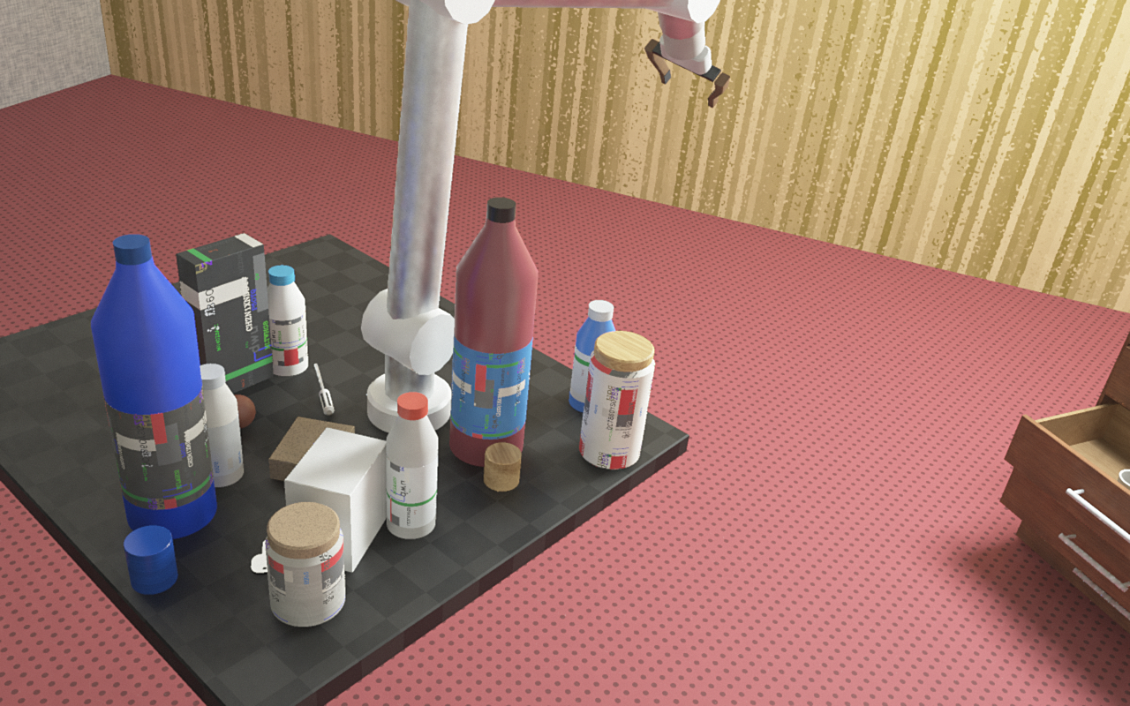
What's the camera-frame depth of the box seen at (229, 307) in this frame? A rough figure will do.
That's 115 centimetres.
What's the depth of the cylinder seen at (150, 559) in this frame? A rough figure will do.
That's 90 centimetres.
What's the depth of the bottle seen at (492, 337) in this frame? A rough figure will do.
That's 104 centimetres.
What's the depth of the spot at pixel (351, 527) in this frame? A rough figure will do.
That's 94 centimetres.
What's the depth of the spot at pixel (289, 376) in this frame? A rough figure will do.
That's 125 centimetres.
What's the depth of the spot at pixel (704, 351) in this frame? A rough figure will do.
That's 295 centimetres.
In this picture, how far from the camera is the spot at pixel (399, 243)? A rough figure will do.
107 centimetres from the camera.
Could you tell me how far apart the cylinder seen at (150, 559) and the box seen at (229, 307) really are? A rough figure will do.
That's roughly 35 centimetres.
